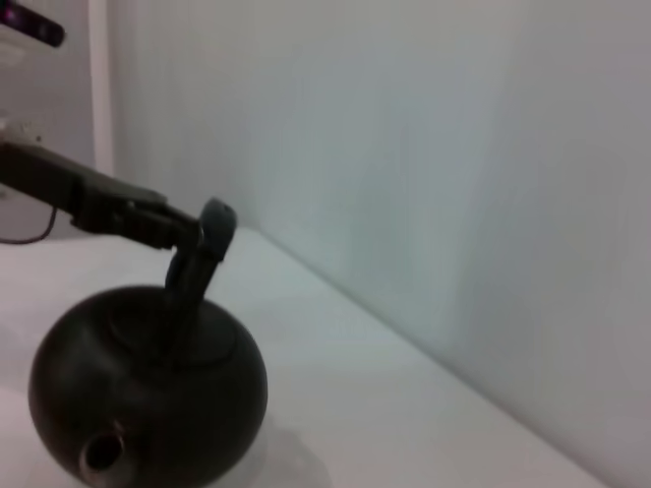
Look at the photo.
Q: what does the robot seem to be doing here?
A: it seems to be handling the top of a round, dark pot, maybe its lid or handle.
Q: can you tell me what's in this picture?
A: a blurry view of a dark gripper reaching in from the left to a round, dark pot-like object with a short spout-like opening, on a white surface beside a pale wall.
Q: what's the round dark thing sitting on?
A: it's sitting on a white surface.
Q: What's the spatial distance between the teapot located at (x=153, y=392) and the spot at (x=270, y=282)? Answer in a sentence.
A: A string stretched from the teapot located at (x=153, y=392) to the spot at (x=270, y=282) would measure 40 centimetres.
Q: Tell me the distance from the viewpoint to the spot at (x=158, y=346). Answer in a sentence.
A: Along the camera's viewing axis, the spot at (x=158, y=346) is 32 centimetres out.
